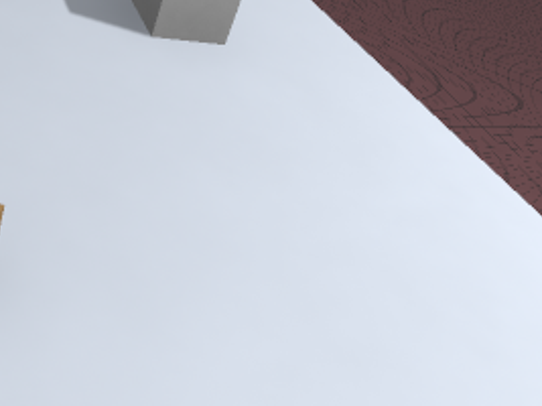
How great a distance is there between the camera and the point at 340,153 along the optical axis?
0.505m

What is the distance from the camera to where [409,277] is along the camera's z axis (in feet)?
1.425

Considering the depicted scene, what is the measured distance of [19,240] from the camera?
0.356 m

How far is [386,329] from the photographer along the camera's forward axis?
0.396 m

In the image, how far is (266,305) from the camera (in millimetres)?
380
